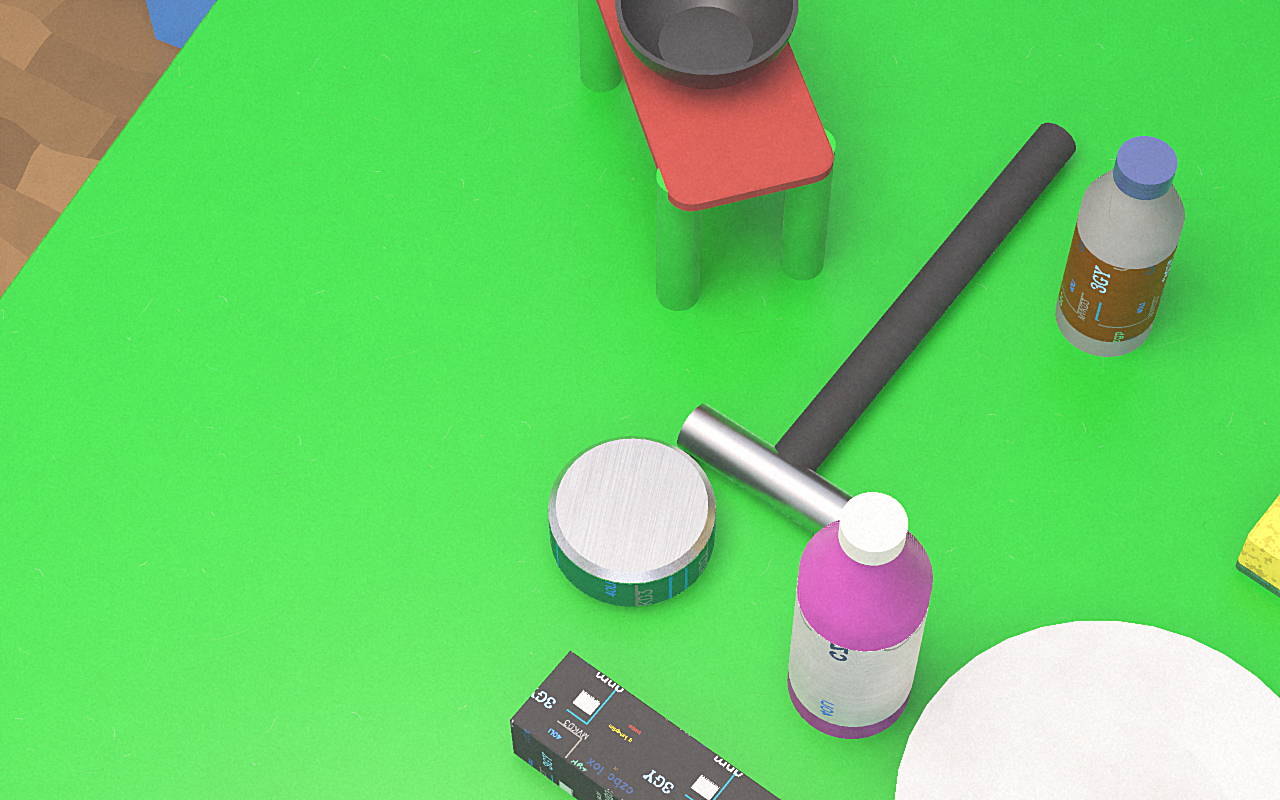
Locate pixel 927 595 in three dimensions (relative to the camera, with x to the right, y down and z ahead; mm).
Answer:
(131, 89, 1160)

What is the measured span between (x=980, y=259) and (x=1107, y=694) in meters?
0.26

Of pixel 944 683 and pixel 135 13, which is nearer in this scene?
pixel 944 683

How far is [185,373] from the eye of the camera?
1.36 m

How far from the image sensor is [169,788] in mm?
1241

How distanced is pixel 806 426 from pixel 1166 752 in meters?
0.24

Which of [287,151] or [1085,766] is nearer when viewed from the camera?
[1085,766]

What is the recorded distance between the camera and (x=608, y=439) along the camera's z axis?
1305 millimetres

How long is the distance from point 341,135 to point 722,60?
245 mm

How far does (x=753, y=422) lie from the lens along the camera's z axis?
1.35 metres

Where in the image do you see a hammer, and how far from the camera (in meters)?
(876, 354), 1.338 meters

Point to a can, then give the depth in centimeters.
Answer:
[632,521], 127.6 centimeters

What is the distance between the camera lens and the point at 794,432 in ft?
4.32

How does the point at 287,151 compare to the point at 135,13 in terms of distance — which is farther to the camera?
the point at 135,13

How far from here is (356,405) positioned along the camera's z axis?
135.3 cm

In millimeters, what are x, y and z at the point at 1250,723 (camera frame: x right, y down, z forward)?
(298, 158, 1239)

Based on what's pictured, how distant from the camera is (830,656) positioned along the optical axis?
46.48 inches

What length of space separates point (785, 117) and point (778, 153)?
2.3 centimetres

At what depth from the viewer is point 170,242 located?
140.8 cm
